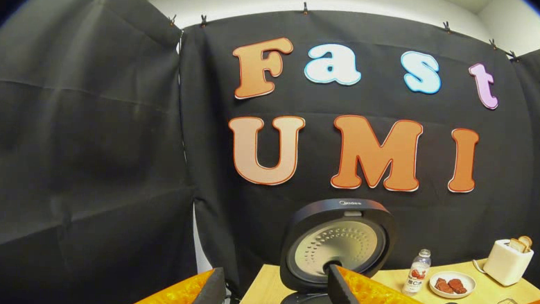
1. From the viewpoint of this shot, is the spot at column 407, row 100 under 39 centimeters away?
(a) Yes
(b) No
(b)
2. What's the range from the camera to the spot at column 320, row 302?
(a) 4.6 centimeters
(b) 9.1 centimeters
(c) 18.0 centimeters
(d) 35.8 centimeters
(d)
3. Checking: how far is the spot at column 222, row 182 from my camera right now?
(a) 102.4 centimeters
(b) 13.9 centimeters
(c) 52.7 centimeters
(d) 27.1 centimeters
(a)
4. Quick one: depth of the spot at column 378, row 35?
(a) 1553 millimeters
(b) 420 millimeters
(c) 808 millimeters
(c)
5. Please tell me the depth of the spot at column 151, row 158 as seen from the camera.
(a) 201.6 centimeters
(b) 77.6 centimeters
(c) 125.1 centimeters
(b)
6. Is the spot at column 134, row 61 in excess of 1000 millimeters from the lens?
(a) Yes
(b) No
(b)
